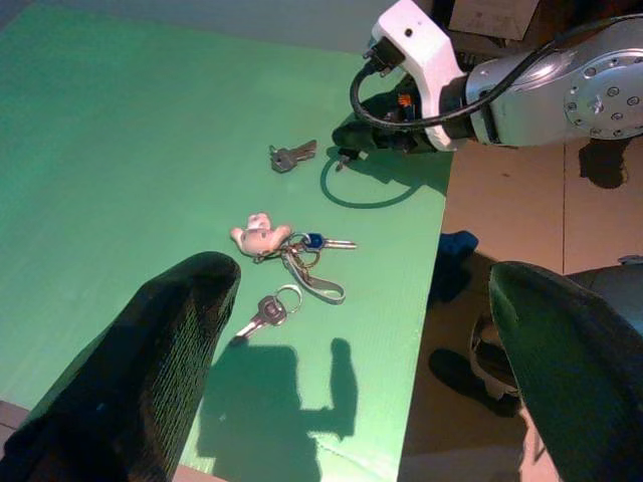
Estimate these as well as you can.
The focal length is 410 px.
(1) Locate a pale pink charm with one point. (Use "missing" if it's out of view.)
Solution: (260, 235)
